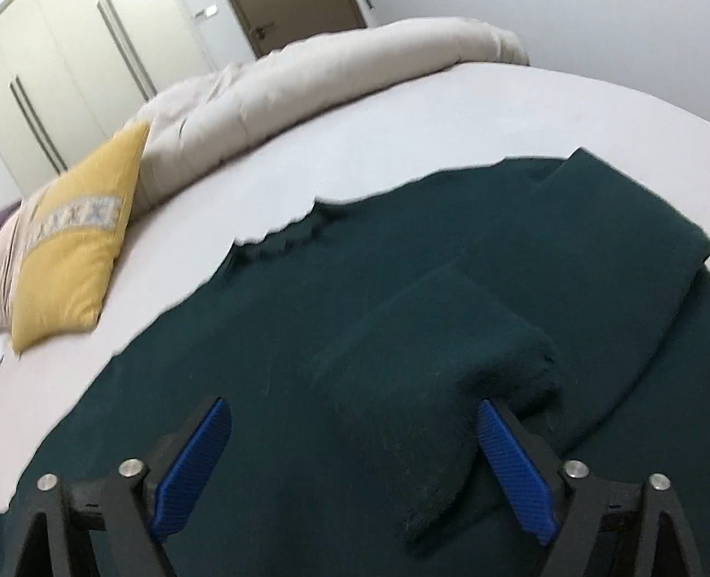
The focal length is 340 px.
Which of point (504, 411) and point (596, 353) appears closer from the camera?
point (504, 411)

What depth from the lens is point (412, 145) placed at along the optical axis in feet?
1.201

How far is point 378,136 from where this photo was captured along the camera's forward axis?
42.4 cm

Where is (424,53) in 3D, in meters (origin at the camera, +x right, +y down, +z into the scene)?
(0.144, -0.489, 0.563)

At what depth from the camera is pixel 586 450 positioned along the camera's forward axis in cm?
10.3

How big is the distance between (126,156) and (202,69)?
5.424 feet

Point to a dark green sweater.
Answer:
[328,342]

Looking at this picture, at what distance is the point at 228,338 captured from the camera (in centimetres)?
22.3

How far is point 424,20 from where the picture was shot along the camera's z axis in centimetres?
57.5

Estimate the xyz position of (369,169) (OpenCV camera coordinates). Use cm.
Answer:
(1.6, -13.1, 35.6)

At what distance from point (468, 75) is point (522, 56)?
10.60 inches

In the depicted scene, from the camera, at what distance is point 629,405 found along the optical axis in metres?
0.105

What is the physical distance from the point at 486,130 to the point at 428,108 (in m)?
0.144

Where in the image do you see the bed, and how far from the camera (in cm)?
(460, 121), 37.6 cm

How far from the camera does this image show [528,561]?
0.265ft

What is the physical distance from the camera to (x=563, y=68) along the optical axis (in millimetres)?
946

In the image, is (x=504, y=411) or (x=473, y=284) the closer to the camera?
(x=504, y=411)

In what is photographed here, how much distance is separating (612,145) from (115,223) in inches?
27.08

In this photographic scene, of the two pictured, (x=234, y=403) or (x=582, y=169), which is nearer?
(x=234, y=403)
